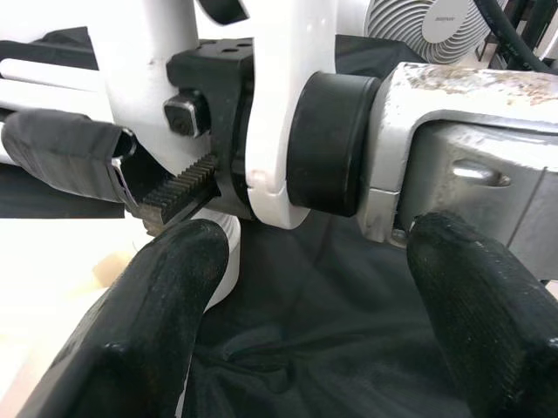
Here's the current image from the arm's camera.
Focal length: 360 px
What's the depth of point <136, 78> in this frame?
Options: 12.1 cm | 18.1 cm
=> 12.1 cm
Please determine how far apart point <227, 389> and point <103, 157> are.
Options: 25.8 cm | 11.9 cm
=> 11.9 cm
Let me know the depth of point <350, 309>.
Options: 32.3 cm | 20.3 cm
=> 20.3 cm
